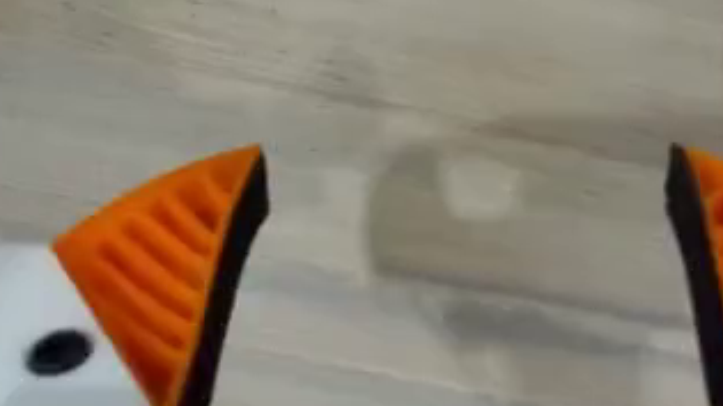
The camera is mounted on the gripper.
Q1. What is the distance between the camera and the spot at pixel 501,42 in metres? Just the number.
A1. 0.476

Q2. Range to the spot at pixel 595,216 in metres? Just the number.
A2. 0.479

Q3. Estimate the distance from the camera to the spot at pixel 354,354. I need it in metres. Just the number.
A3. 0.493

